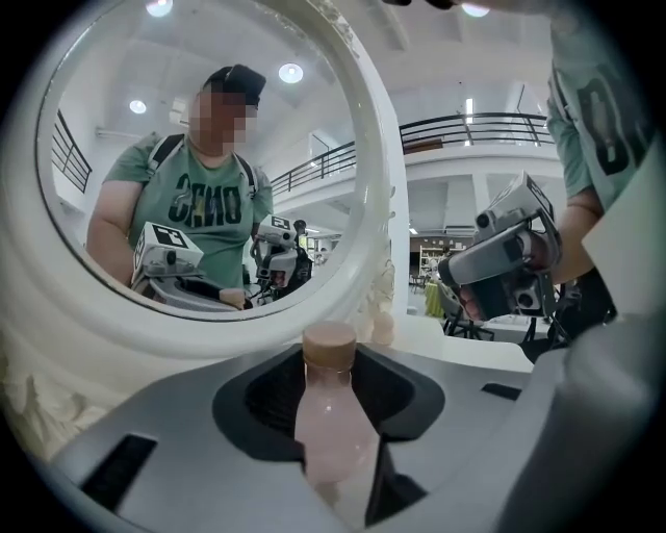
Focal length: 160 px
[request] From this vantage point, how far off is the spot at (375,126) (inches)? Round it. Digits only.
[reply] 10
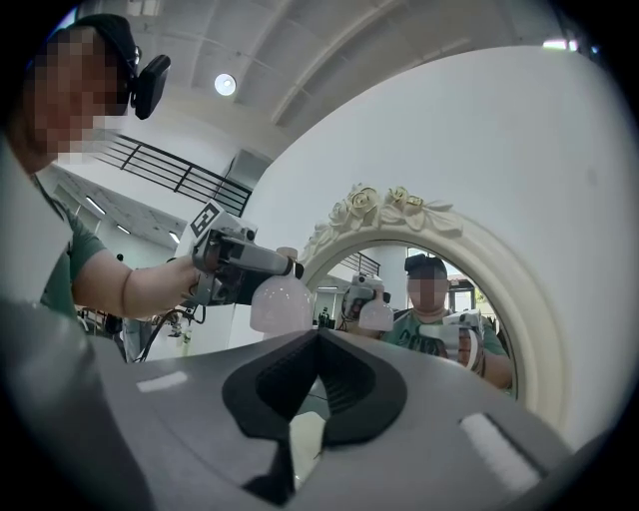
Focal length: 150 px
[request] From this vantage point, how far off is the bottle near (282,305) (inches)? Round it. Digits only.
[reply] 6
